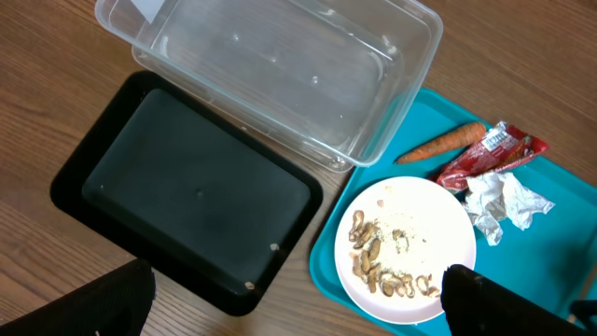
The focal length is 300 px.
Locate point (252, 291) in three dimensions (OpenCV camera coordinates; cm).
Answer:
(-5.9, 15.5, 38.1)

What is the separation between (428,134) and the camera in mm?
416

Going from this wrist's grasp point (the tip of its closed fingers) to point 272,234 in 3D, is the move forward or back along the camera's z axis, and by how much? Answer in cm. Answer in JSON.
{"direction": "forward", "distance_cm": 29.3}

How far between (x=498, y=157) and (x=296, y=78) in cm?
28.8

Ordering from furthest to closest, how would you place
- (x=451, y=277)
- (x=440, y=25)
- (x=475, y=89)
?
(x=475, y=89)
(x=440, y=25)
(x=451, y=277)

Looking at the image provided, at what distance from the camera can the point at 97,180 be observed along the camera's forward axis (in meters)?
0.373

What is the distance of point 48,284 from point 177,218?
0.168 m

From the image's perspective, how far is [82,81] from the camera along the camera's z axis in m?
0.377

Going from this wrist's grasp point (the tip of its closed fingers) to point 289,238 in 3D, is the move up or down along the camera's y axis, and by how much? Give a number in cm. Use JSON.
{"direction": "down", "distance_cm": 5.6}

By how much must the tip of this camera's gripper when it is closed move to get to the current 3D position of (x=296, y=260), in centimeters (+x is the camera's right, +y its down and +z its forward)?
(-0.3, 8.5, 29.7)

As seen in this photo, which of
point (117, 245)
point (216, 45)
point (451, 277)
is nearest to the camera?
point (451, 277)

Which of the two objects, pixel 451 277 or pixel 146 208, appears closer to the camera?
pixel 451 277

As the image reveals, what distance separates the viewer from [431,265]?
39.9cm

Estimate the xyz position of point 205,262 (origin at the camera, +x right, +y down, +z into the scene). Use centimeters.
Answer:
(-11.7, 11.8, 37.9)

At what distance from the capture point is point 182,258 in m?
0.377

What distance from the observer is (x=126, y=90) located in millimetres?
357

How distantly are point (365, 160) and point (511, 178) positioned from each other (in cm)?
20.2

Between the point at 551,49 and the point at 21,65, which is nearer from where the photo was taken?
the point at 21,65

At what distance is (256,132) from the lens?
39.5cm

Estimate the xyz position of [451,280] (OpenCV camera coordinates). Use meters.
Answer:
(0.046, 0.034, 0.091)

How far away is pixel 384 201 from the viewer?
0.401 meters

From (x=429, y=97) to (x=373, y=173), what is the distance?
0.128m

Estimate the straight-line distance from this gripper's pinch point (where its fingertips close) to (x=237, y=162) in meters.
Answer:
0.307

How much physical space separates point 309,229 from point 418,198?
150mm

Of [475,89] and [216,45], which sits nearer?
[216,45]

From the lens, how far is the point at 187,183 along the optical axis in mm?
382

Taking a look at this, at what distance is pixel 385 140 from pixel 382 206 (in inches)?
4.93
